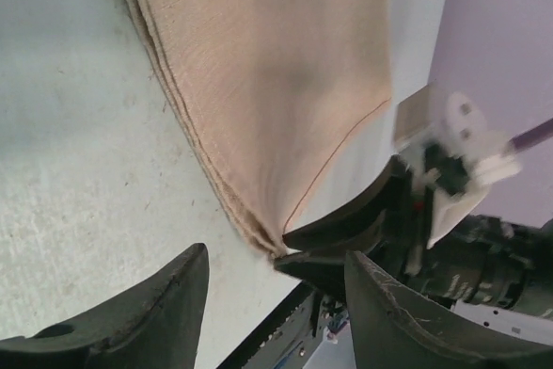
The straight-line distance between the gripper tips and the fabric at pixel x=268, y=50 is 16 centimeters.
